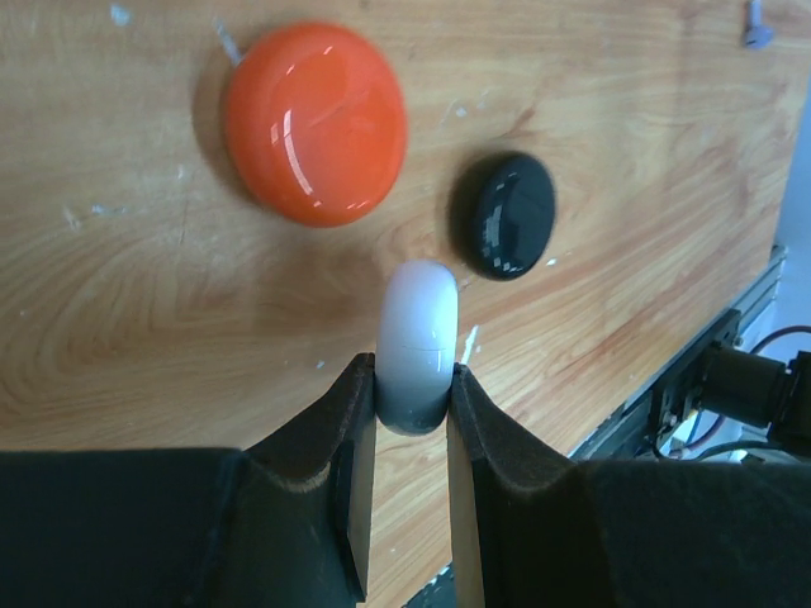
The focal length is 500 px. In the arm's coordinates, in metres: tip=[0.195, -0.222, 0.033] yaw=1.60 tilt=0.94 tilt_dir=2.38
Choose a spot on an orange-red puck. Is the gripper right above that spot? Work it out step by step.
Orange-red puck: pixel (317, 132)
Spot straight below the gripper: (358, 347)
Gap right in the picture ~ -0.029 m
Gap up in the picture ~ 0.066 m
Picture right, in the arm's axes = (cos(yaw), sin(yaw)) = (cos(1.60), sin(1.60)) = (-0.029, 1.000)
Picture up, in the arm's axes = (-sin(yaw), cos(yaw)) = (-1.000, -0.029)
Move = gap right * picture right + gap up * picture up = -0.029 * (-0.029, 1.000) + 0.066 * (-1.000, -0.029) = (-0.065, -0.031) m
Goal = tip + move = (0.195, -0.222) + (-0.065, -0.031) = (0.130, -0.253) m
Length of the move = sqrt((-0.065)**2 + (-0.031)**2) = 0.072 m
Lined up (within 0.02 m)? 0.072 >= 0.02, so no
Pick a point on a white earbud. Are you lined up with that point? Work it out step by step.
White earbud: pixel (415, 354)
Spot straight below the gripper: (358, 347)
Gap right in the picture ~ -0.021 m (measured in the arm's xy plane; from this camera angle, the point appears right of the landing spot)
Gap up in the picture ~ 0.017 m
Picture right, in the arm's axes = (cos(yaw), sin(yaw)) = (cos(1.60), sin(1.60)) = (-0.029, 1.000)
Picture up, in the arm's axes = (-sin(yaw), cos(yaw)) = (-1.000, -0.029)
Move = gap right * picture right + gap up * picture up = -0.021 * (-0.029, 1.000) + 0.017 * (-1.000, -0.029) = (-0.016, -0.021) m
Goal = tip + move = (0.195, -0.222) + (-0.016, -0.021) = (0.179, -0.243) m
Length of the move = sqrt((-0.016)**2 + (-0.021)**2) = 0.026 m
Lined up (within 0.02 m)? 0.026 >= 0.02, so no
